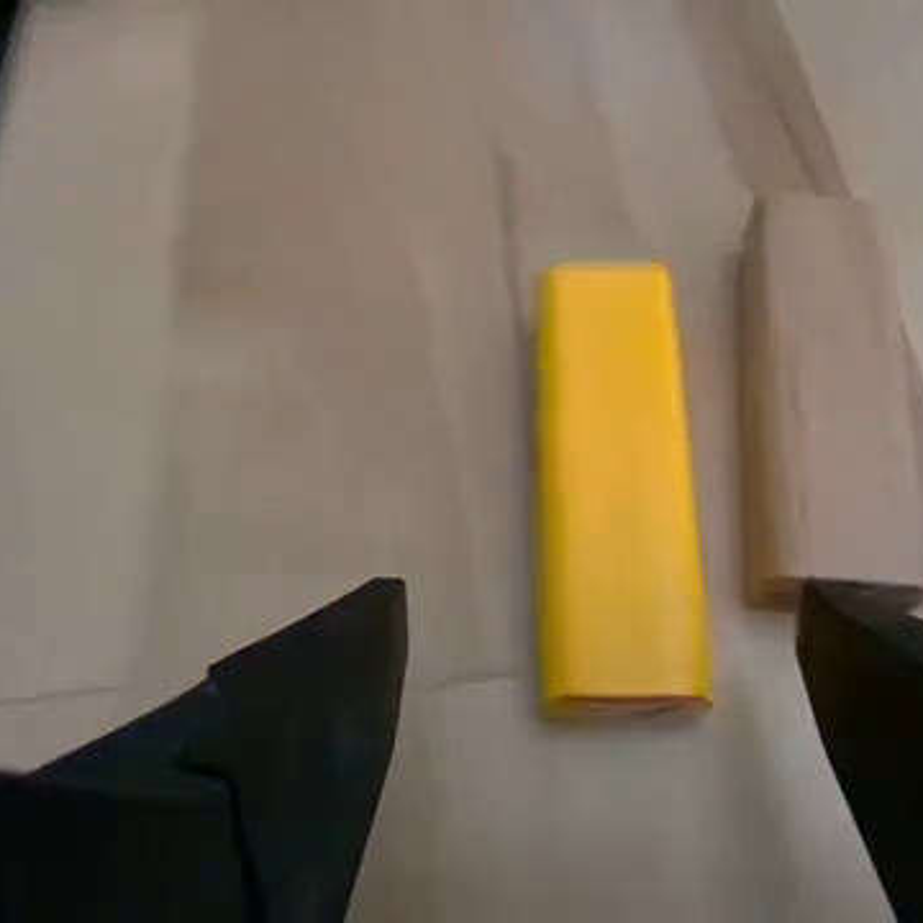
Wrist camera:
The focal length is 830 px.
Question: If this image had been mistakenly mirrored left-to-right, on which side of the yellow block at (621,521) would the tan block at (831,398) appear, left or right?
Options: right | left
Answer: left

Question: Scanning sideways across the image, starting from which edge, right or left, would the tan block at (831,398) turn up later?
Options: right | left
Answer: left

